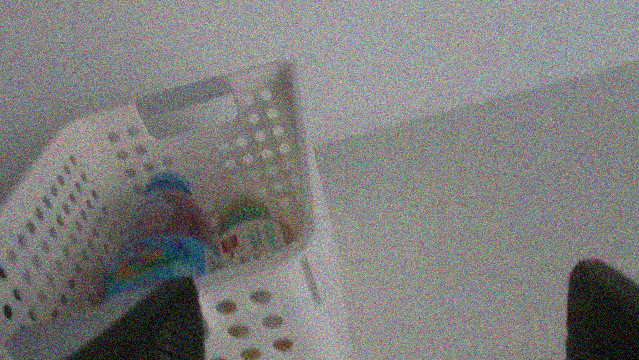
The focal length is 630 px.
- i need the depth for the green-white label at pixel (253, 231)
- The green-white label at pixel (253, 231) sits about 44.2 centimetres away.
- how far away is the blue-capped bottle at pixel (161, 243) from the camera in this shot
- Looks like 39.2 centimetres.
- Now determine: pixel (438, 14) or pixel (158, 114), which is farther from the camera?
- Pixel (438, 14) is further away.
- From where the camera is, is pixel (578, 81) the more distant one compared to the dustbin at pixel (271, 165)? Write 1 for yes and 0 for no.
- 1
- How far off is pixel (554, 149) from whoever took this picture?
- Estimated at 53.5 centimetres.
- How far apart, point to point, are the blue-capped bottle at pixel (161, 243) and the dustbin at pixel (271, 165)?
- ~15.2 centimetres
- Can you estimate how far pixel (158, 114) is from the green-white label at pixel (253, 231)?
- I get 13.0 centimetres.
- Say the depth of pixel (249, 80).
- Maybe 49.2 centimetres.
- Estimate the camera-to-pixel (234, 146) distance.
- It's 51.7 centimetres away.
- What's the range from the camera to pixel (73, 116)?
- Its depth is about 65.2 centimetres.
